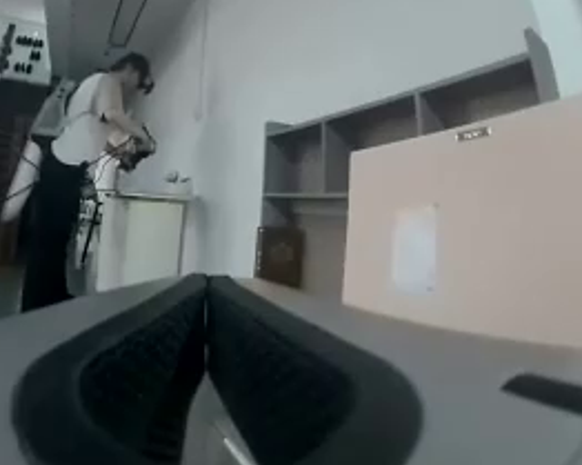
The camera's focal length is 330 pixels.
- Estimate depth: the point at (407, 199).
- about 16.5 in
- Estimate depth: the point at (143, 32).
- about 112.1 in
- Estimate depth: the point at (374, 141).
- about 37.9 in
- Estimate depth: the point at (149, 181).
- about 118.0 in
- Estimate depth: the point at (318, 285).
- about 45.7 in
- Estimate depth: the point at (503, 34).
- about 25.4 in
